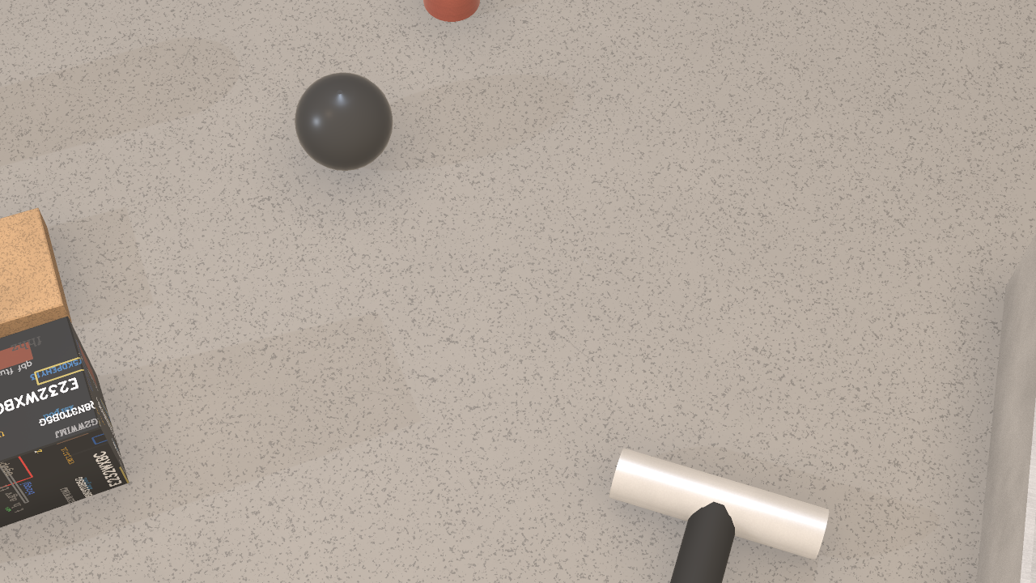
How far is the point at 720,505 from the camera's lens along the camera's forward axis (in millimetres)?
802

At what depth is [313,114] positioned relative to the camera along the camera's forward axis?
889 millimetres

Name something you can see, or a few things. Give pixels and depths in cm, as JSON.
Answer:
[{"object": "hammer", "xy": [715, 514], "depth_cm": 79.9}]

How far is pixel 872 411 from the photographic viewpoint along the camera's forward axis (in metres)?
0.857

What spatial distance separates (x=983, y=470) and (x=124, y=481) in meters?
0.457

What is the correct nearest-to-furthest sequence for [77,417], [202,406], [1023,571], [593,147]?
[1023,571], [77,417], [202,406], [593,147]

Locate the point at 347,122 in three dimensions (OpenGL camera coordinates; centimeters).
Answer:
(-9.6, 9.5, -88.6)

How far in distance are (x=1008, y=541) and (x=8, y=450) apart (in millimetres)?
487

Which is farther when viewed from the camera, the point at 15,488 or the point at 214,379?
the point at 214,379

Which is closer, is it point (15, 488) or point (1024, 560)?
point (1024, 560)

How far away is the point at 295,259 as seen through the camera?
2.953 ft

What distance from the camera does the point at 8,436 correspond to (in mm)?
767

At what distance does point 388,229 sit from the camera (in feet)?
2.988

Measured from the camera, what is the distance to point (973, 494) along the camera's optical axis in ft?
2.736

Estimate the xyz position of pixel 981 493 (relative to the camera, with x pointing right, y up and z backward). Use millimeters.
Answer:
(246, -107, -834)

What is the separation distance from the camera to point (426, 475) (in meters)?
0.835

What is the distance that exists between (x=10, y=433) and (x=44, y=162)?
0.221 m

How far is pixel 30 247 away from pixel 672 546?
1.282ft
